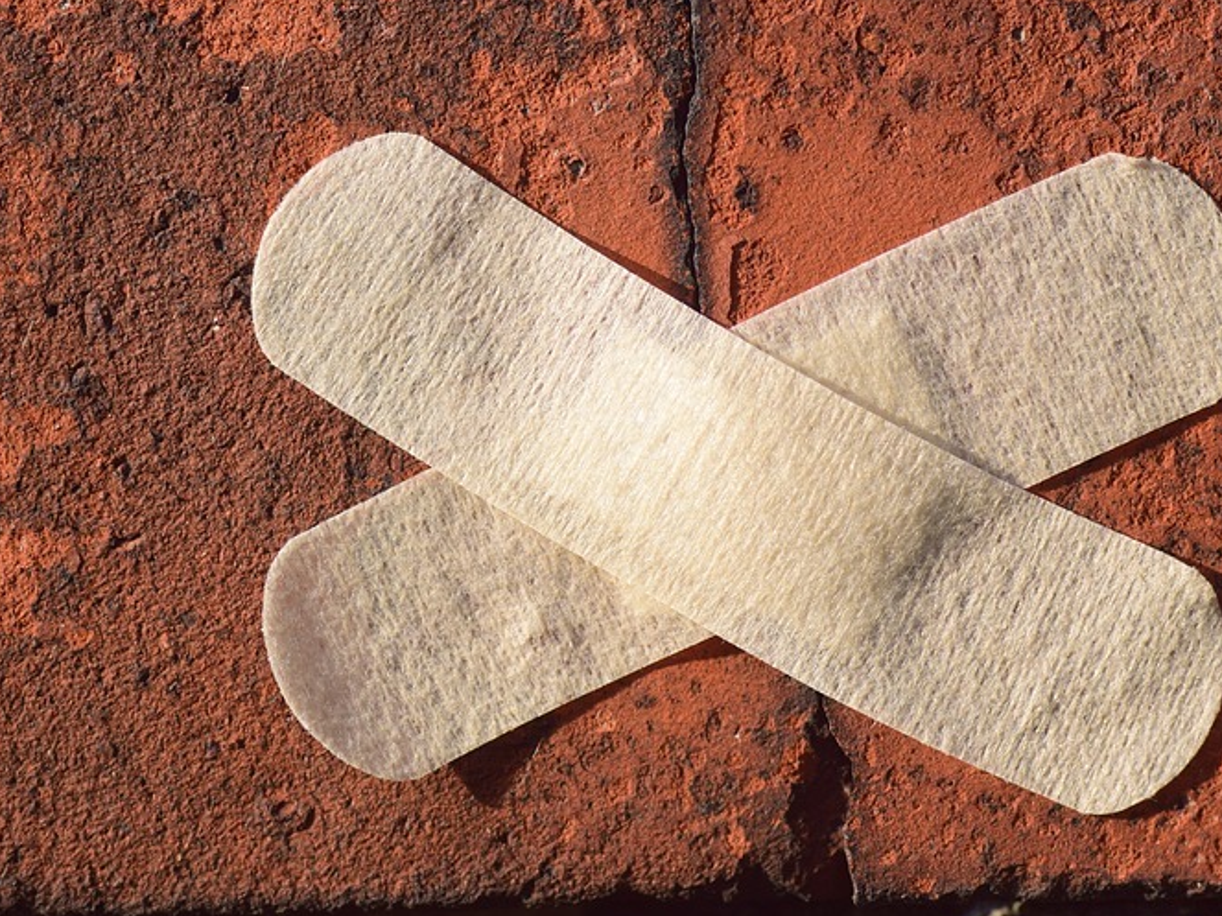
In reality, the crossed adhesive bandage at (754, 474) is 2 centimeters wide.
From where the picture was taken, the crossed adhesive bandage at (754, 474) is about 13 centimeters away.
